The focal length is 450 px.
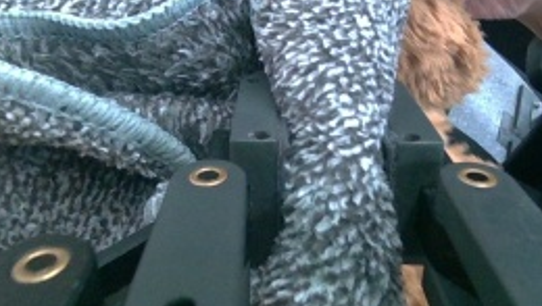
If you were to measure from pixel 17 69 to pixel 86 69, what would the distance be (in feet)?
0.053

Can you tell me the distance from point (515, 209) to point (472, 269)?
13 millimetres

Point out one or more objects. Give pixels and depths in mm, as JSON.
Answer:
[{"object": "grey cloth", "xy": [107, 75], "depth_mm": 119}]

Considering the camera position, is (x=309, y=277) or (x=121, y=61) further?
(x=121, y=61)

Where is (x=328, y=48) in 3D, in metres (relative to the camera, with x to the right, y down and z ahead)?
(0.011, -0.021, 0.088)

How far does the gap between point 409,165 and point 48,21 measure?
0.094 m

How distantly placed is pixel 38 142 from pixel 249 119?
5.4 cm

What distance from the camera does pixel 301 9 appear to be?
3.56 inches

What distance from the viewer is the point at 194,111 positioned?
0.394ft

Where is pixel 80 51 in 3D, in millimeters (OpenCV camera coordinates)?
(-48, -26, 115)

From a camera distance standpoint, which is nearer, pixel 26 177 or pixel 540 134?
pixel 26 177

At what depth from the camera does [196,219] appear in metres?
0.066

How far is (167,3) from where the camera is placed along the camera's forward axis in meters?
0.111

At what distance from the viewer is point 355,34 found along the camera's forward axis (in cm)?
8.8

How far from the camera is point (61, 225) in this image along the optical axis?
112 mm

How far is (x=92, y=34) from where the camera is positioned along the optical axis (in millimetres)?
112

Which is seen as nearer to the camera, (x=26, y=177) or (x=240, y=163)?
(x=240, y=163)

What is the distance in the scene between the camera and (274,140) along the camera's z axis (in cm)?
8.1
